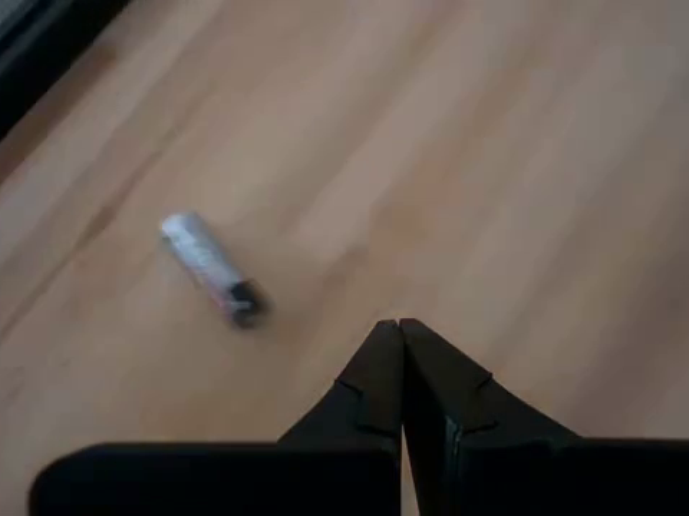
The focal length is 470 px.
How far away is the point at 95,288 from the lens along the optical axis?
18.3 centimetres

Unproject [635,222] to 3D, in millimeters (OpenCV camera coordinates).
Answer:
(106, -13, 167)

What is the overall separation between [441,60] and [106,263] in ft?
0.523

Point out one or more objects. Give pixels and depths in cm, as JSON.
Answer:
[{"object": "silvery battery", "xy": [210, 267], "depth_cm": 18.0}]

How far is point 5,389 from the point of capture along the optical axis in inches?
6.92

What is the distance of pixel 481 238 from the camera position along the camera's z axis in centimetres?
17.2

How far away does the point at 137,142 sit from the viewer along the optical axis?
198mm

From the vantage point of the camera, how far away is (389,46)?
0.649 ft

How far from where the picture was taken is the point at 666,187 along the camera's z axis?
0.556 ft

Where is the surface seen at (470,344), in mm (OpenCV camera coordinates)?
(44, 30, 162)

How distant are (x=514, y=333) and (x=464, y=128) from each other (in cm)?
8.2

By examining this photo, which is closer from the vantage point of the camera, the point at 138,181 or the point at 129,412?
the point at 129,412

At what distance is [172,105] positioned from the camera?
0.201 m

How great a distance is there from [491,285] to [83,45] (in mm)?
208

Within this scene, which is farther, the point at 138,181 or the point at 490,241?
the point at 138,181

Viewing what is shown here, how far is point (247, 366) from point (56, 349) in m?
0.076

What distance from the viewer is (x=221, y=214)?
185mm
